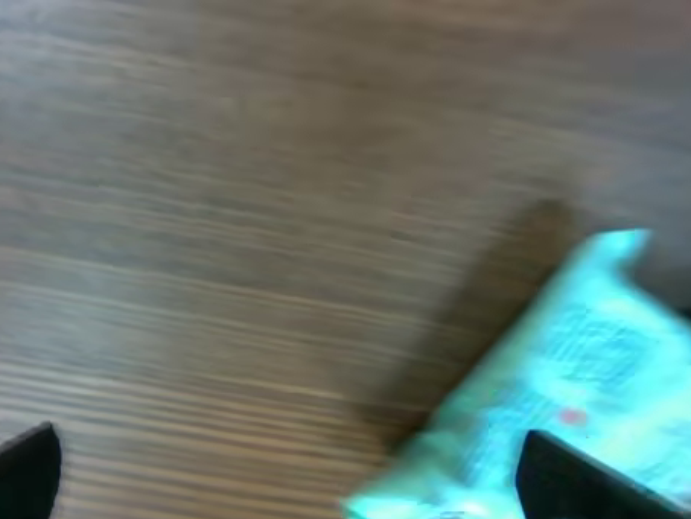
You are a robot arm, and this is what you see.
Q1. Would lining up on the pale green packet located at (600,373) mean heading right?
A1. yep

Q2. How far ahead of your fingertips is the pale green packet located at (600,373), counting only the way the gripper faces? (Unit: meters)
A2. 0.042 meters

